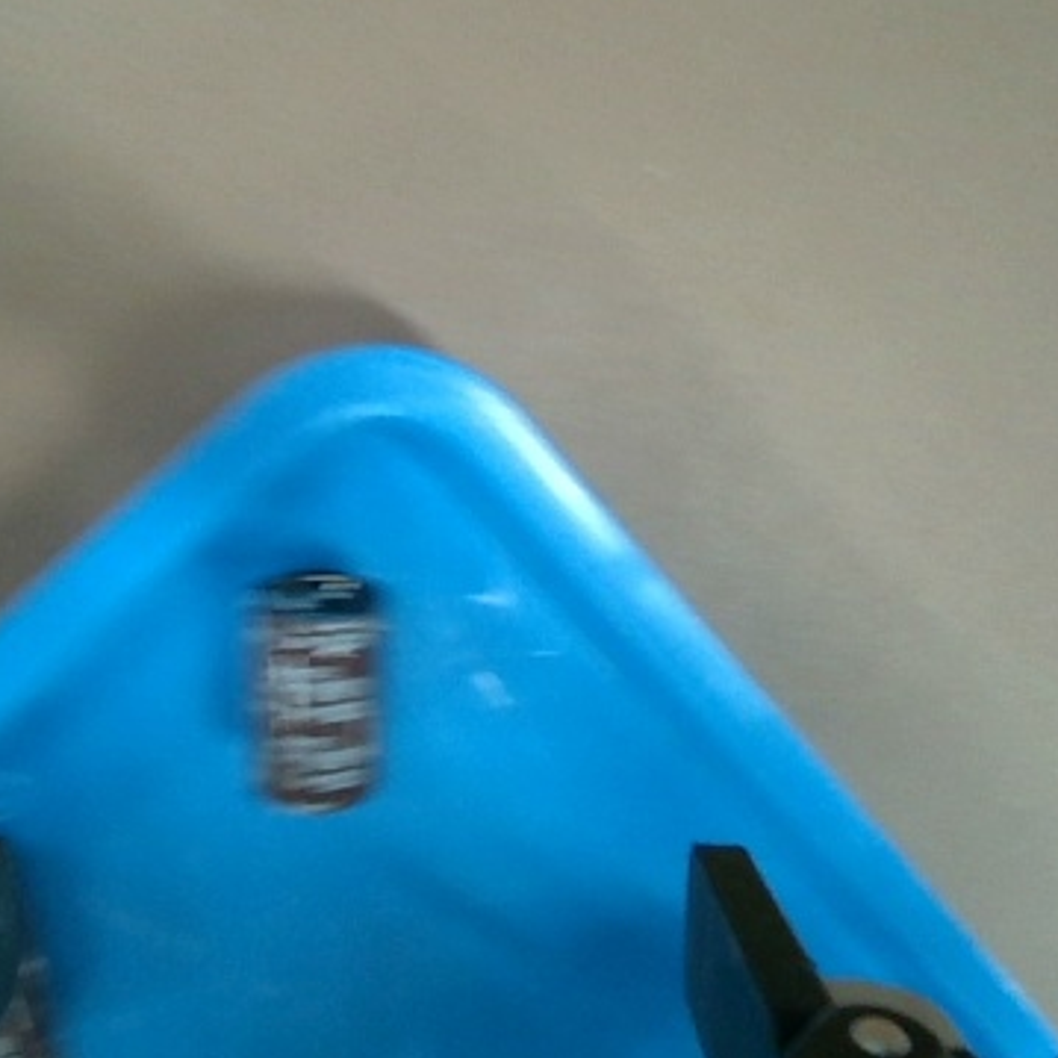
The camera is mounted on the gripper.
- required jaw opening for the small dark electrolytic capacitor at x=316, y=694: 1 inch.
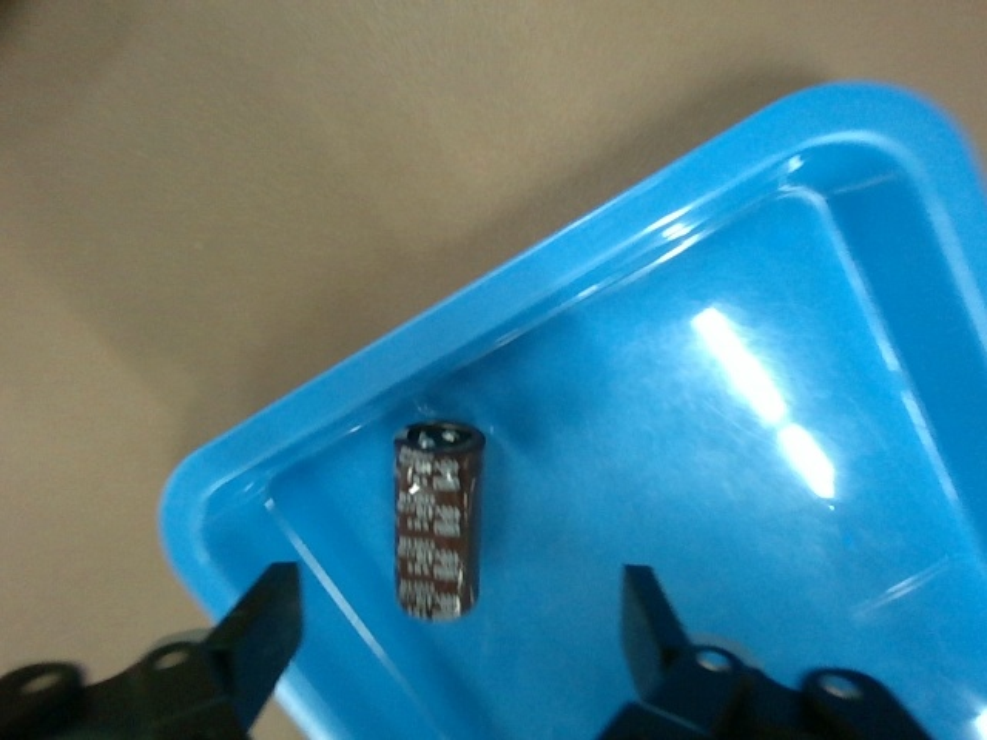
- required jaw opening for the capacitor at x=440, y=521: 1 inch.
